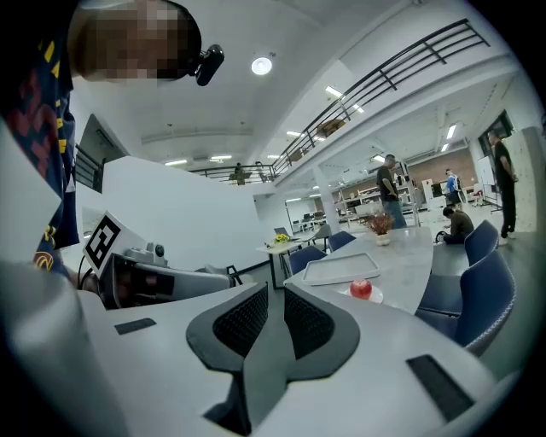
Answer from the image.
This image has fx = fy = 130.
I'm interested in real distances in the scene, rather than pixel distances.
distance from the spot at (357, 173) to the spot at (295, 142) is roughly 8.6 ft
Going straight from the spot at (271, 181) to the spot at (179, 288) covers 18.4 ft.
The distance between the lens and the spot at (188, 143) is 15.4 ft.
